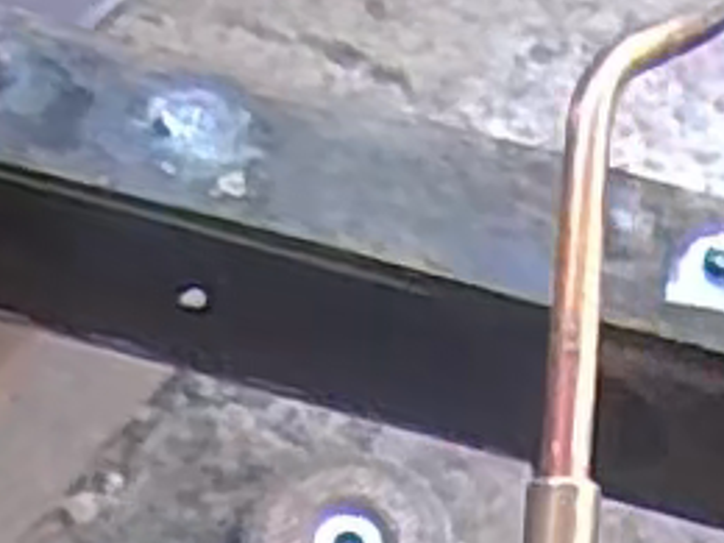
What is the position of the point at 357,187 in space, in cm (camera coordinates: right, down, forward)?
(-0.1, -2.2, 42.5)

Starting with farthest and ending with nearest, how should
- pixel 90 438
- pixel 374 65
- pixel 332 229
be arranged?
pixel 374 65 → pixel 90 438 → pixel 332 229

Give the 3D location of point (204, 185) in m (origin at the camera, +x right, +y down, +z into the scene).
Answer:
(-0.040, -0.022, 0.418)

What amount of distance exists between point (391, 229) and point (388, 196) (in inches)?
0.48

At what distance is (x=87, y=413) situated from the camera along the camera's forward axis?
2.512ft

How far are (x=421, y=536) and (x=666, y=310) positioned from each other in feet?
1.076

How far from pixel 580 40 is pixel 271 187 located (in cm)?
50.7

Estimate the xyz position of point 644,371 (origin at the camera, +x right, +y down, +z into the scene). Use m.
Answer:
(0.073, 0.026, 0.410)

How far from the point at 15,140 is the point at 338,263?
0.292 feet

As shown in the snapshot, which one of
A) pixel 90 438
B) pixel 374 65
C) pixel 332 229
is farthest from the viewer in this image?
pixel 374 65

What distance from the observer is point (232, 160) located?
0.423 metres

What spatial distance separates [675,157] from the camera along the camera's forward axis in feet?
2.773

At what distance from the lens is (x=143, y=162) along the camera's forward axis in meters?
0.422

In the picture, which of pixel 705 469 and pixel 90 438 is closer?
pixel 705 469

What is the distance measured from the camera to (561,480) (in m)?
0.280

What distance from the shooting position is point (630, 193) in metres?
0.426

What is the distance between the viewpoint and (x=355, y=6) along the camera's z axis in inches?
35.62

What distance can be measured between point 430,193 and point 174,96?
73 millimetres

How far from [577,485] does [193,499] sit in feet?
1.595

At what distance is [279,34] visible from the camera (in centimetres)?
89.4

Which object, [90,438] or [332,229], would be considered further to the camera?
[90,438]

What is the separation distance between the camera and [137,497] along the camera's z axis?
74.5 centimetres
